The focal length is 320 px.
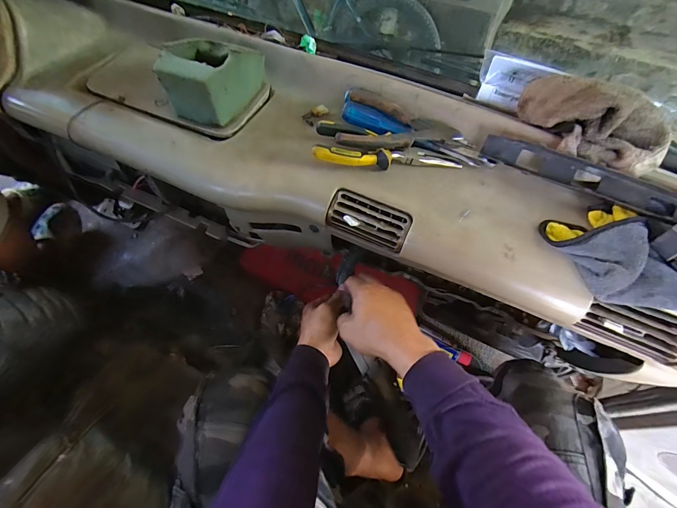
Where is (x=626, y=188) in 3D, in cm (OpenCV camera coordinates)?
(34.4, -7.9, 38.6)

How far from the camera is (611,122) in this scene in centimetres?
37.0

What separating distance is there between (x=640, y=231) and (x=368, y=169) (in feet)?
1.05

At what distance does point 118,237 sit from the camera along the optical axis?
1.04 metres

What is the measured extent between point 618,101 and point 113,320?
0.91m

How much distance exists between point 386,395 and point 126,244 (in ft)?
3.12

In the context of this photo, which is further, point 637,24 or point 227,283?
point 637,24

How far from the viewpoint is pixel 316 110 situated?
48.1 cm

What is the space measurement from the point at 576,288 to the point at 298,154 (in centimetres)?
37.6

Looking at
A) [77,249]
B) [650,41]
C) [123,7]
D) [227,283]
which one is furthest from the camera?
[650,41]

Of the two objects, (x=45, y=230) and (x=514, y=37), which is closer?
(x=45, y=230)

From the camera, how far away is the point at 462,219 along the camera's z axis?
402 millimetres

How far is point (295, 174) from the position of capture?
0.43 metres

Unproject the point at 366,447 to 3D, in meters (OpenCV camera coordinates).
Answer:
(0.054, 0.365, 0.610)

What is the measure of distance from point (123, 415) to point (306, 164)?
489 millimetres

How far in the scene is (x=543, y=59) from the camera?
159.3cm

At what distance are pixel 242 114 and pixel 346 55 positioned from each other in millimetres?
246

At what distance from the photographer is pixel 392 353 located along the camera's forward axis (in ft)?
1.20

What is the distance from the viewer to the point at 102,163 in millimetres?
619

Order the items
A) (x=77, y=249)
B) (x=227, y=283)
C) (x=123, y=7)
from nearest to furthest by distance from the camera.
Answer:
(x=123, y=7) → (x=227, y=283) → (x=77, y=249)

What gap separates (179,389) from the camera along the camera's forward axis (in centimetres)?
59.9

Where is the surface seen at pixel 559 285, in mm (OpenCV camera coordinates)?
(253, 36, 370)

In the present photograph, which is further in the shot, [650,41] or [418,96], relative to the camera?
[650,41]
